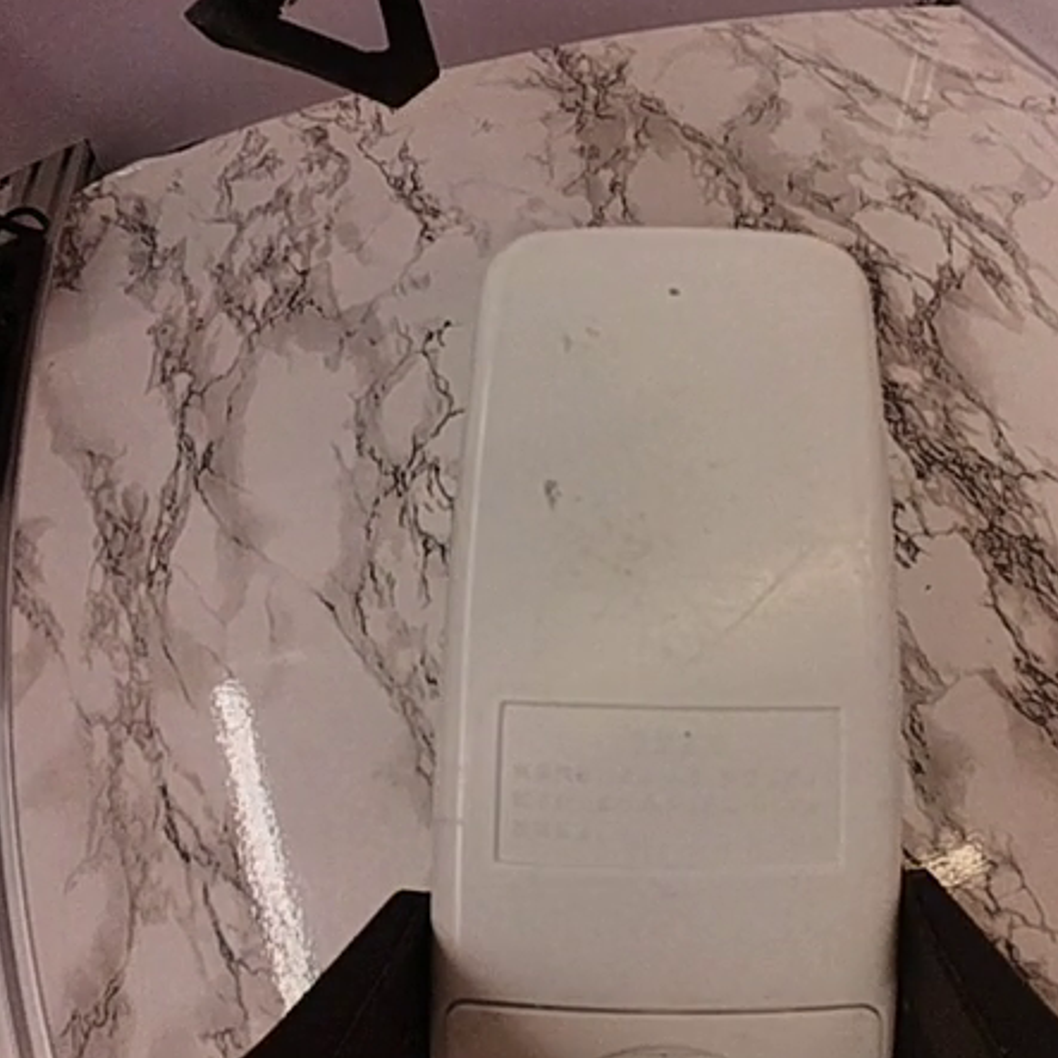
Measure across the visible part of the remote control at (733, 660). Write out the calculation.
True size ≈ 5.1 cm
Endpoints: (450, 660), (896, 660)
Size in the image = 896 - 450 = 446 px
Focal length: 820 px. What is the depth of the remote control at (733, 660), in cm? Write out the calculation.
Depth = focal length * true size / size in the image = 820 * 5.1 / 446 = 9.4 cm
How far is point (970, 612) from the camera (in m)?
0.287
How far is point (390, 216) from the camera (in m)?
0.403
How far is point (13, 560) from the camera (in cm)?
29.4
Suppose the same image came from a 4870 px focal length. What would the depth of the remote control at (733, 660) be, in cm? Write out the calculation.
Depth = focal length * true size / size in the image = 4870 * 5.1 / 446 = 55.7 cm
